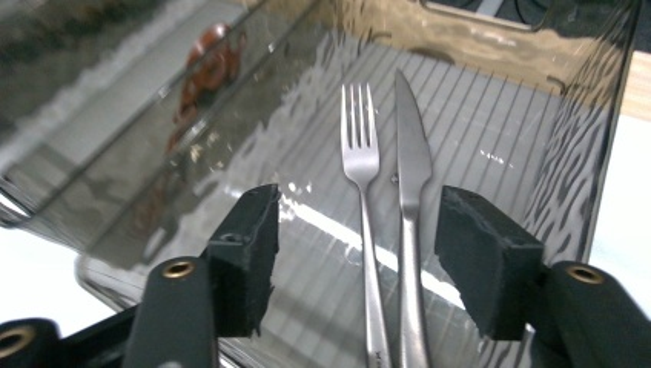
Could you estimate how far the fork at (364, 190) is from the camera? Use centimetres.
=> ~20.7 cm.
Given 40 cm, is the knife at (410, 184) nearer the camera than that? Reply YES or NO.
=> YES.
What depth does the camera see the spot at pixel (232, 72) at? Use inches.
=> ~7.6 in.
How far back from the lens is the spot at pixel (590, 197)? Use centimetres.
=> ~11.8 cm.
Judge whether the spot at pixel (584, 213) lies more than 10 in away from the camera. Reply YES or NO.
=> NO.
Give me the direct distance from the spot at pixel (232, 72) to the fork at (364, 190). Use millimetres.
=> ~105 mm.
